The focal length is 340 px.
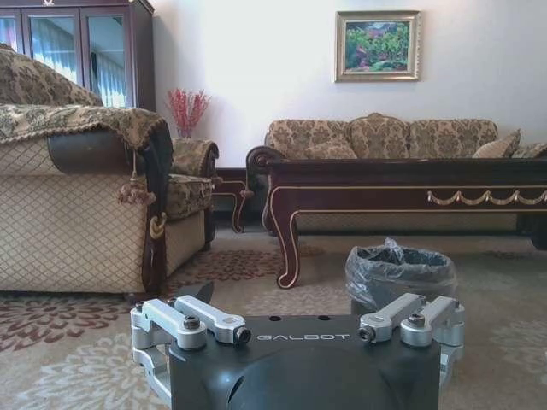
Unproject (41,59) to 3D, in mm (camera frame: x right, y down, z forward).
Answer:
(-2058, -1329, 2943)

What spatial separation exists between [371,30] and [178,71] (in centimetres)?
192.8

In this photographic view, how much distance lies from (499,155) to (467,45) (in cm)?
135.0

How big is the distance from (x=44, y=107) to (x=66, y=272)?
1.797ft

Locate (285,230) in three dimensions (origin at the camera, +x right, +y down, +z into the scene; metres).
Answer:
(0.045, 0.082, 1.343)

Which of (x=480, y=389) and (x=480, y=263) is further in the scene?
(x=480, y=263)

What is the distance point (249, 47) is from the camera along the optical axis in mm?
3293

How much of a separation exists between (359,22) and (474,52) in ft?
3.746

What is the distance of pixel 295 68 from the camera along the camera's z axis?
3294 mm

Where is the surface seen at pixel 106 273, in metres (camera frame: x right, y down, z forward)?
(-0.574, 0.219, 1.142)

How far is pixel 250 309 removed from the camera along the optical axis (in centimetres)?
114.5

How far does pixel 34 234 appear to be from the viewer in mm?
1140

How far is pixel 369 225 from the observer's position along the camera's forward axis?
8.030 ft

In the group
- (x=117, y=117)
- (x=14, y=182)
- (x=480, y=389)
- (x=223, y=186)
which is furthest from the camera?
(x=223, y=186)

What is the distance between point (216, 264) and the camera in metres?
1.724

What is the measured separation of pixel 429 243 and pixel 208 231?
1.407 m

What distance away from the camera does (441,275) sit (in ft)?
2.285

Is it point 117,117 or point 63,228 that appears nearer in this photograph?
point 117,117

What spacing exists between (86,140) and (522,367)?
1.286 metres

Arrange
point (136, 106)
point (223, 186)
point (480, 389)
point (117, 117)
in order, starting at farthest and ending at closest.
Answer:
point (136, 106)
point (223, 186)
point (117, 117)
point (480, 389)

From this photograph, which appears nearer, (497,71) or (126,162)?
(126,162)

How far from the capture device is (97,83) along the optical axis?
3027mm

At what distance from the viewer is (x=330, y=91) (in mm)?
3302
